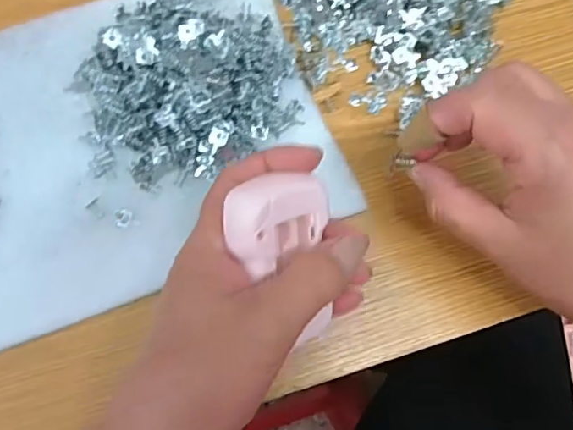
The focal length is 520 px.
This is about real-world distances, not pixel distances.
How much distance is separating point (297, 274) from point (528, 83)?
14.2cm

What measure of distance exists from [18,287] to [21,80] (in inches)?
5.01

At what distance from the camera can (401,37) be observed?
0.330 metres

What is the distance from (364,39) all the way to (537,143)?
16.2 centimetres

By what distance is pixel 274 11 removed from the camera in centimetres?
33.3

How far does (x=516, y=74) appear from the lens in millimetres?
249

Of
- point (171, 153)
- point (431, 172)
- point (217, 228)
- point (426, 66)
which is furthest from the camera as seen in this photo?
point (426, 66)

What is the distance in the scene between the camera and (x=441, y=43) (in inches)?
12.94

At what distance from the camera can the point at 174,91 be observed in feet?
0.945

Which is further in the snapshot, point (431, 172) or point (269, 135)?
point (269, 135)

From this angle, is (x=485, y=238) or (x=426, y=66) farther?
(x=426, y=66)

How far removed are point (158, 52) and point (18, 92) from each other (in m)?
0.094

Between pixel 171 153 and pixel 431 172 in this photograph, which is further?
pixel 171 153

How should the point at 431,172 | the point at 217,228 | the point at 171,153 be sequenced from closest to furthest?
the point at 217,228 → the point at 431,172 → the point at 171,153

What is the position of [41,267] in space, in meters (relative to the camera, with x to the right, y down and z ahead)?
(-0.141, 0.030, 0.291)

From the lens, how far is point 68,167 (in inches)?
11.90

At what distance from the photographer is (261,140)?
308 millimetres

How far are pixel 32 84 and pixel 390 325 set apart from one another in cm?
26.2

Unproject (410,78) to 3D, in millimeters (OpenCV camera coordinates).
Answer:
(77, -87, 332)

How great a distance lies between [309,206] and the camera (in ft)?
0.797

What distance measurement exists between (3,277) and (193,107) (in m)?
0.145

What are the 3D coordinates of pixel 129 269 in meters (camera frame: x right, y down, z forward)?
(-0.091, 0.031, 0.295)

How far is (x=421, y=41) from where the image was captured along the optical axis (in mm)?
329
